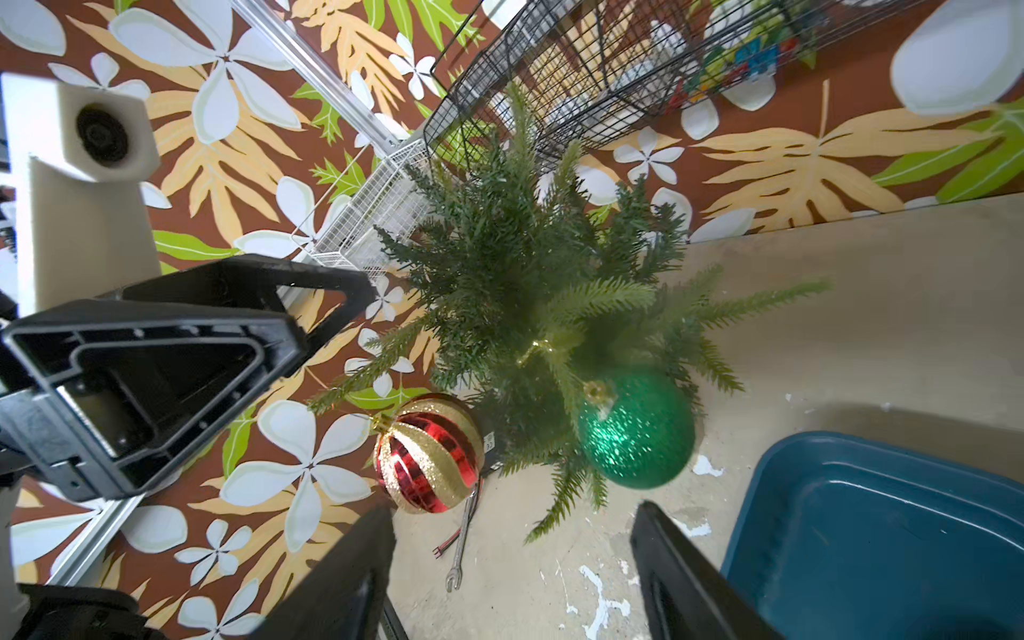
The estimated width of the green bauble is 5.4 centimetres.
